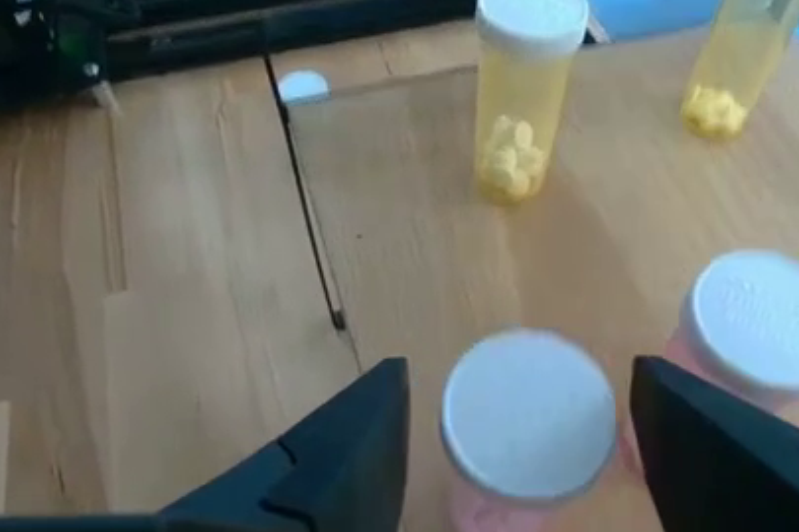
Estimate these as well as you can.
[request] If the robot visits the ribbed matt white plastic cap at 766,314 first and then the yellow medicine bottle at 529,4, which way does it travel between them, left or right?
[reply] left
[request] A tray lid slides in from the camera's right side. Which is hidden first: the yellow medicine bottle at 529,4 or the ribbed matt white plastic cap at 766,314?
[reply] the ribbed matt white plastic cap
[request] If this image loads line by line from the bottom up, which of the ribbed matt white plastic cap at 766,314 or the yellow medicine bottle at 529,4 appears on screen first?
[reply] the ribbed matt white plastic cap
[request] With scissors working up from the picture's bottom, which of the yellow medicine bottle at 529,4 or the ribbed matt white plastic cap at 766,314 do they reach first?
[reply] the ribbed matt white plastic cap
